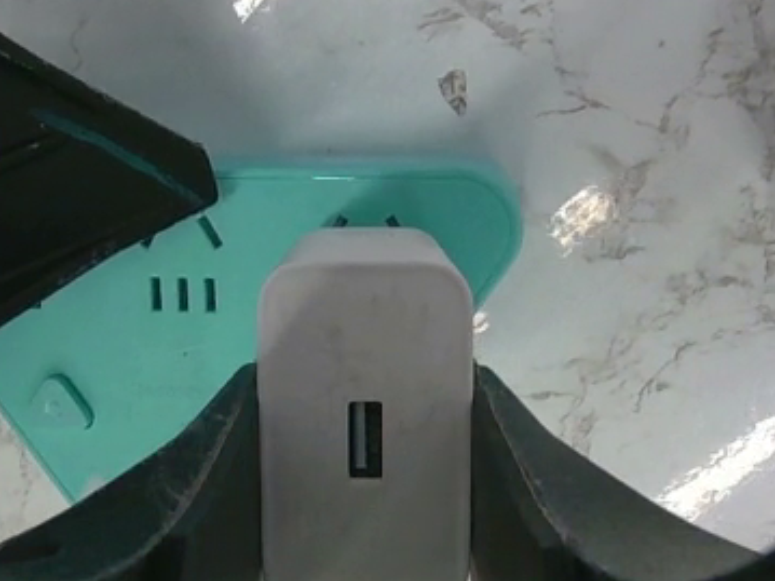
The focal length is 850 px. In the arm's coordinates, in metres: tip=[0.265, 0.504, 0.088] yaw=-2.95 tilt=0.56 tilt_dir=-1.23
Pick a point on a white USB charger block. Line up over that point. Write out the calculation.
White USB charger block: pixel (365, 318)
Going straight down, the gripper lands at: (367, 385)
Offset right in the picture ≈ 0.002 m
Offset up in the picture ≈ 0.021 m
Picture right, in the arm's axes = (cos(yaw), sin(yaw)) = (cos(-2.95), sin(-2.95)) = (-0.982, -0.190)
Picture up, in the arm's axes = (-sin(yaw), cos(yaw)) = (0.190, -0.982)
Move = offset right * picture right + offset up * picture up = 0.002 * (-0.982, -0.190) + 0.021 * (0.190, -0.982) = (0.002, -0.021) m
Goal = tip + move = (0.265, 0.504) + (0.002, -0.021) = (0.267, 0.483) m
Distance to move = sqrt(0.002^2 + (-0.021)^2) = 0.021 m
Lined up before the move (within 0.02 m)? 0.021 >= 0.02, so no
